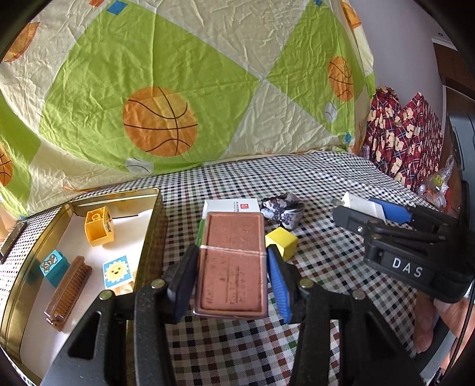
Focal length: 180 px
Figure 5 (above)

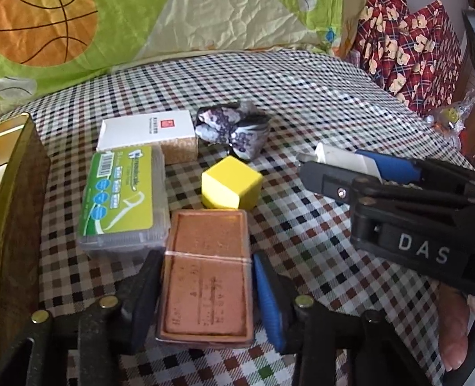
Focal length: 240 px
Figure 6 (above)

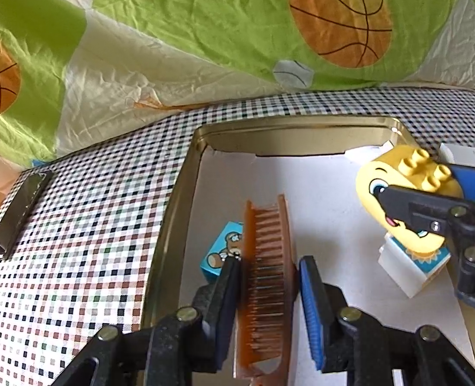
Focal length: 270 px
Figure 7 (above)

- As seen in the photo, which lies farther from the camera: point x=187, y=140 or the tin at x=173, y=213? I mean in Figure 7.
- point x=187, y=140
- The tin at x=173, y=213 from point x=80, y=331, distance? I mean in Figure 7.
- 12.8 centimeters
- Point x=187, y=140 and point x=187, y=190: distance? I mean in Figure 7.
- 13.4 centimeters
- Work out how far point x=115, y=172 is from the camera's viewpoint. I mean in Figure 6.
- 13.5 centimeters
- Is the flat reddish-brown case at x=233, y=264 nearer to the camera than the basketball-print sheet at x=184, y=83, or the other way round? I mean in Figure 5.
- the flat reddish-brown case
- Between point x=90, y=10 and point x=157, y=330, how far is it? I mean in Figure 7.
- 35.1 centimeters
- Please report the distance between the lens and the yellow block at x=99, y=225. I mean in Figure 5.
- 19.0 centimeters
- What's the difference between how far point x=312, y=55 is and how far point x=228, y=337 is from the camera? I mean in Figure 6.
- 34.5 centimeters
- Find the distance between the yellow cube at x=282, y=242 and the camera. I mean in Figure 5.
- 18.0 centimeters
